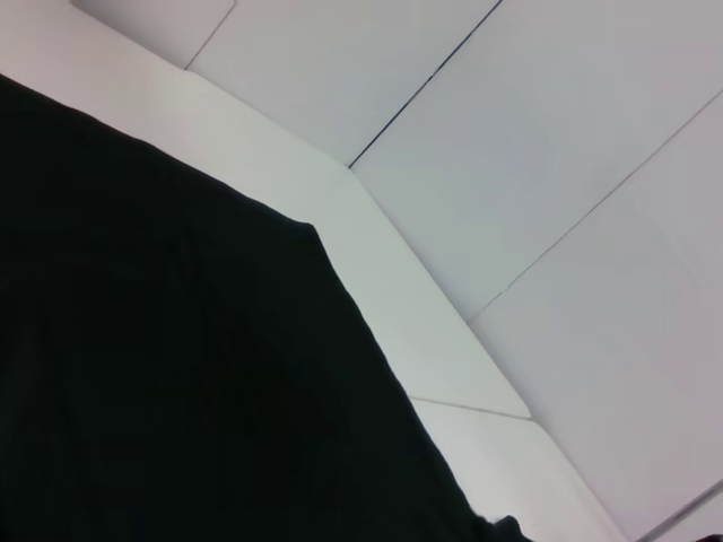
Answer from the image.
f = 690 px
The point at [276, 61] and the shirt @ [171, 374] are 0.695 m apart.
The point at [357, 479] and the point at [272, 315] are 0.167 m apart.
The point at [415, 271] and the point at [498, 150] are 0.236 m apart.
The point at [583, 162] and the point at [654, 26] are 0.212 m apart.
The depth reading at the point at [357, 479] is 0.514 m.
